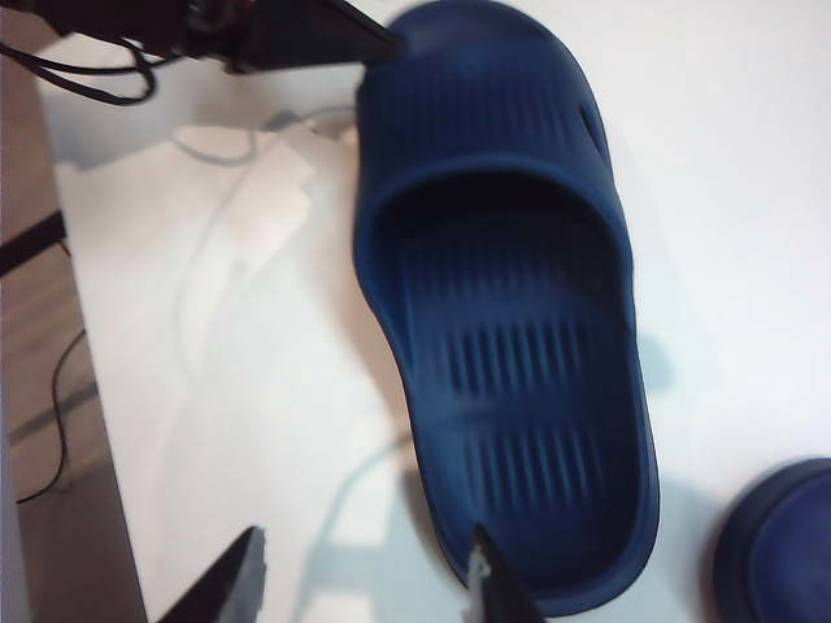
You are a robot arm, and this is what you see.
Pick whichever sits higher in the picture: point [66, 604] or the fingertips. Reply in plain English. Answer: The fingertips are higher in the picture.
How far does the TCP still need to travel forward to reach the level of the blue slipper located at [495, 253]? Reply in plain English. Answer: Around 17 cm forward.
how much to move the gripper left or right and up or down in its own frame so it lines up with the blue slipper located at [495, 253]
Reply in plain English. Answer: Move the gripper 4 cm to the right and 3 cm down.
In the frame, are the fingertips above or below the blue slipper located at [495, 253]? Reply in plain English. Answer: In the frame, the fingertips are below the blue slipper located at [495, 253].
